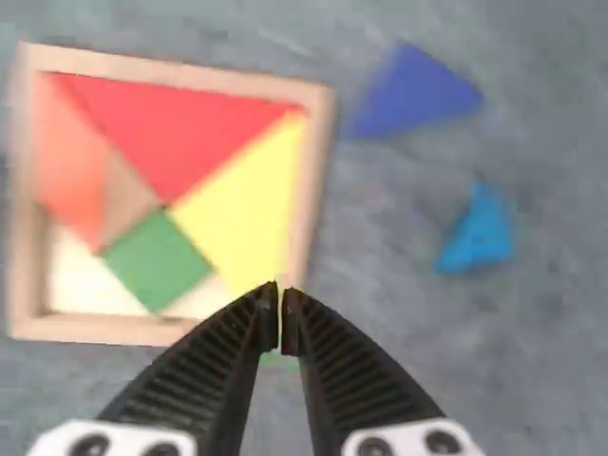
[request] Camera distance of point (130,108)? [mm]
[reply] 169 mm
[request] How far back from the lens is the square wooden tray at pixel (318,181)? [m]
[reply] 0.190 m
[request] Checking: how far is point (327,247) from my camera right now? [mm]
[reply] 196 mm
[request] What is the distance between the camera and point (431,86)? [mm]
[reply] 177 mm
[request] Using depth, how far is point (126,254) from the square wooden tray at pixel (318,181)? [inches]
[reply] 3.4 in
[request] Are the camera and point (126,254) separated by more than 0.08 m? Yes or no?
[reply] yes
